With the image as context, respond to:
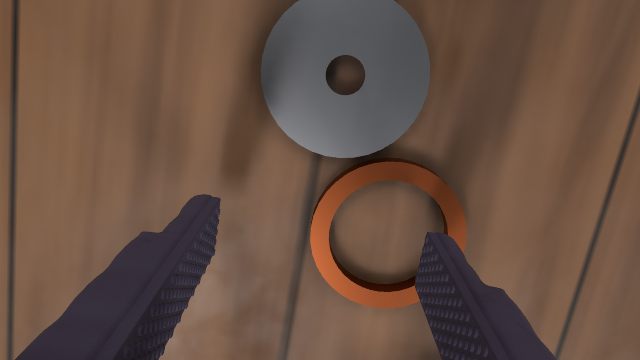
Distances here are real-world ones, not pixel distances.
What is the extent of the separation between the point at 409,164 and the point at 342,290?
0.210 ft

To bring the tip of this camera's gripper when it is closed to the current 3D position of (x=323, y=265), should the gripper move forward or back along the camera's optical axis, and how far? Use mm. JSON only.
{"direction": "forward", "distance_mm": 24}

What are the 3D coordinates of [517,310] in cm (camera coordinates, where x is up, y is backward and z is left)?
(-3.7, -14.8, -5.6)

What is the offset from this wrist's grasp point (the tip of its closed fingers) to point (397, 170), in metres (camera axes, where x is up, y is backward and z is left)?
(0.029, -0.013, -0.033)

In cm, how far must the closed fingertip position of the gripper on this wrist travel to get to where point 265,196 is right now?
3.8

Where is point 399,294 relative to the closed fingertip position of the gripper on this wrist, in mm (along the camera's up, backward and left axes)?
(-27, -27, -36)

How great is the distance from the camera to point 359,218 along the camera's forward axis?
23.4cm

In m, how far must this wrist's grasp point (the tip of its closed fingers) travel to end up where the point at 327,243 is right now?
0.022

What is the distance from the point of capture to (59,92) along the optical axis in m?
0.220

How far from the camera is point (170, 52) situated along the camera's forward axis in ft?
0.707

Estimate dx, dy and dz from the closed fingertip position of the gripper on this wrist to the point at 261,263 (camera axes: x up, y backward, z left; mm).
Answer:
(-14, -32, 27)

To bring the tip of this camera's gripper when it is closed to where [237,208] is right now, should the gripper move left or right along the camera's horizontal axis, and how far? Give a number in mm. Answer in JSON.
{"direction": "left", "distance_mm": 37}

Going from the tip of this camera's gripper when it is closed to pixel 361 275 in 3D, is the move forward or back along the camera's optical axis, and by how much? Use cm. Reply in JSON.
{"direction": "forward", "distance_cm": 3.4}

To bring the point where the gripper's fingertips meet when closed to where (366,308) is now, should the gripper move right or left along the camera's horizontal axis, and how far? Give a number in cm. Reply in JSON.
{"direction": "right", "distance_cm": 2.2}

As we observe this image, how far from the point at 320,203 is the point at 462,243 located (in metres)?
0.065

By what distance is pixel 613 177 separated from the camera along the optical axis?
0.228 metres

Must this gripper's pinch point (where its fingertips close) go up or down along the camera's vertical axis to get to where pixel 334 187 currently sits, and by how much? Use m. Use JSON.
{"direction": "up", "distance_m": 0.022}

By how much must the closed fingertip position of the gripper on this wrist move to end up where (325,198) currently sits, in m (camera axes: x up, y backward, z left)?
(0.017, -0.016, -0.003)

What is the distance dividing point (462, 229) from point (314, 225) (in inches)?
2.53

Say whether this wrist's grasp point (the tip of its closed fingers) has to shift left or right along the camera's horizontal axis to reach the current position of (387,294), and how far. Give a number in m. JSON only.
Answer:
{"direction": "right", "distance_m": 0.030}
